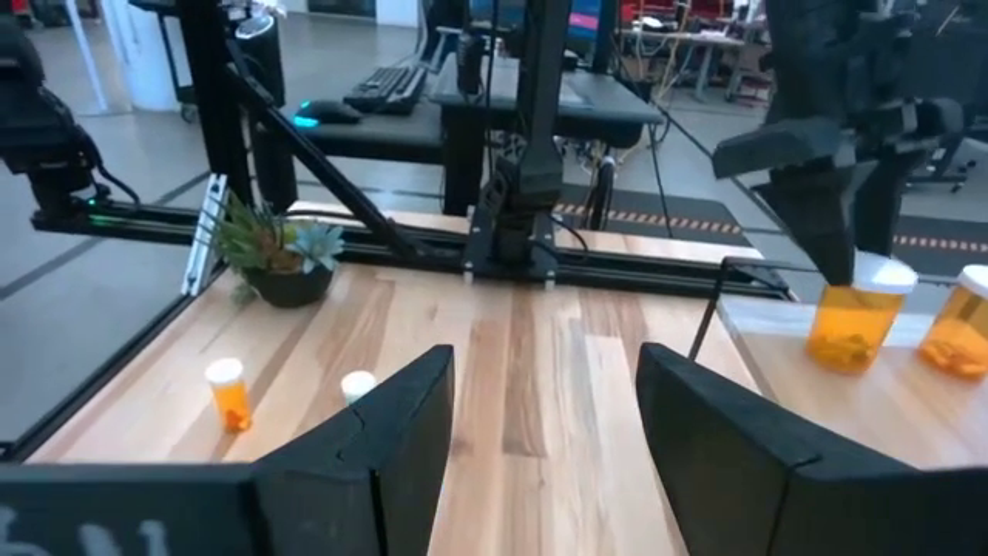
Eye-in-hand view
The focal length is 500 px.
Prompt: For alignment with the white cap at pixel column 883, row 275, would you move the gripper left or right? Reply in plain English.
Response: Relative to my fingers, the white cap at pixel column 883, row 275 is on my right.

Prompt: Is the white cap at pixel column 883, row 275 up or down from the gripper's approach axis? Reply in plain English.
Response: In the gripper frame, pointing straight at the white cap at pixel column 883, row 275 requires the gripper to move down.

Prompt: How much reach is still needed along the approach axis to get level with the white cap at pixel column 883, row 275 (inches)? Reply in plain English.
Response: Along the tool axis, the white cap at pixel column 883, row 275 sits beyond the tool tip by 7.4 inches.

